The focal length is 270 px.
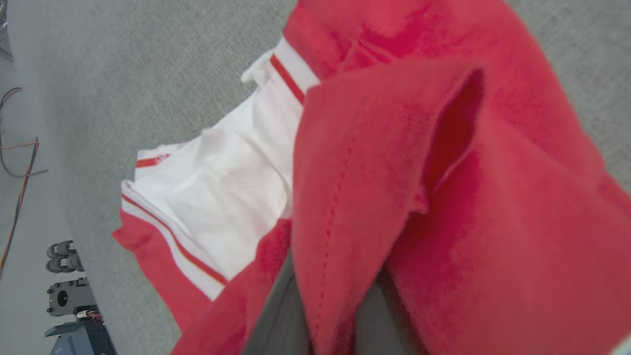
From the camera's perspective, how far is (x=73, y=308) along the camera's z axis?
0.375m

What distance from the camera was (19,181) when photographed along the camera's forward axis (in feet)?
2.276

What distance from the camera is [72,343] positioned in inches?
13.78

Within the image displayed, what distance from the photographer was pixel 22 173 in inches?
27.41

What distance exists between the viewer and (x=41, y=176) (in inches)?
26.43
